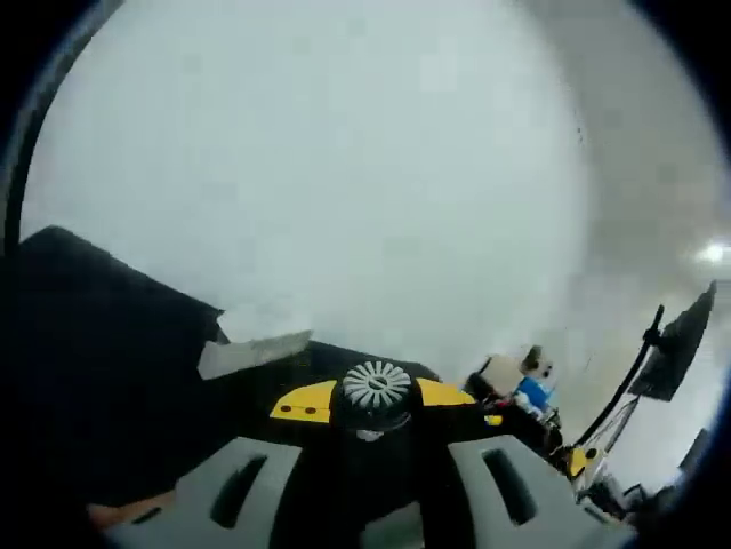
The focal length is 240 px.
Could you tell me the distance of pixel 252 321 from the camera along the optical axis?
0.333 m

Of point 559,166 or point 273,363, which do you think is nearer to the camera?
point 273,363

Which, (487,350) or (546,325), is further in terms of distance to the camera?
(546,325)

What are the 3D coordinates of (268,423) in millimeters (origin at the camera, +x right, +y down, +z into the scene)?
(-35, 52, 67)

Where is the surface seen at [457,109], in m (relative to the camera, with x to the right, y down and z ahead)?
(0.214, -0.405, 0.460)

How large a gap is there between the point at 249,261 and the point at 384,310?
1.163ft

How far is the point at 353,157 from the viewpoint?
1.344 feet

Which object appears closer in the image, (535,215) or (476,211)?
(476,211)

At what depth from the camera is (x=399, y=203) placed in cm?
50.0

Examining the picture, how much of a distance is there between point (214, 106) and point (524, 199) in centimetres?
96.3

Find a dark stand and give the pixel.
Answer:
(676,343)

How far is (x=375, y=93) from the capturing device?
0.366 m

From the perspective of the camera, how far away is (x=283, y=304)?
0.473 metres

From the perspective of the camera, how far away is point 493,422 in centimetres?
50.3

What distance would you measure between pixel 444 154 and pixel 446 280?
0.356 m

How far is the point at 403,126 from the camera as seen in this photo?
42.4 cm

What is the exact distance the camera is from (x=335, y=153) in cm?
39.1

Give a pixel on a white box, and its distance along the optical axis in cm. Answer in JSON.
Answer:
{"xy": [254, 352], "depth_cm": 31.3}

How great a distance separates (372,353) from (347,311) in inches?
7.52

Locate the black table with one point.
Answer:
[91,343]
